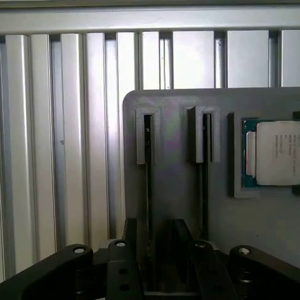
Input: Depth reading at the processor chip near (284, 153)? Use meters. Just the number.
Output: 0.164
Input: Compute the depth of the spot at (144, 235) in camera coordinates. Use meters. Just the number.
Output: 0.173
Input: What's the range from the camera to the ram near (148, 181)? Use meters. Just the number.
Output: 0.167
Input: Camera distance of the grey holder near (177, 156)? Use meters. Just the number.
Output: 0.175
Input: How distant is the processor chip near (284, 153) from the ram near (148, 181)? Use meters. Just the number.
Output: 0.090
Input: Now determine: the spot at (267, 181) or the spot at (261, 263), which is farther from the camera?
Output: spot at (267, 181)
